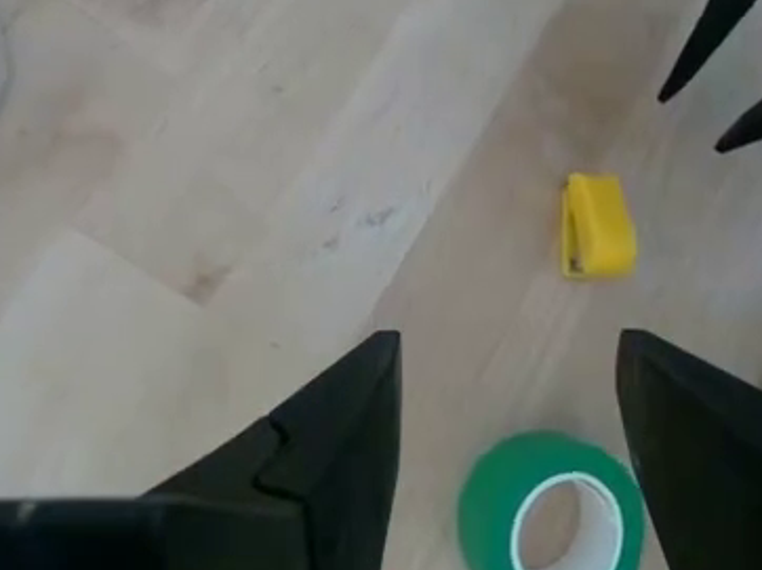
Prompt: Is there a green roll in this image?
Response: Yes.

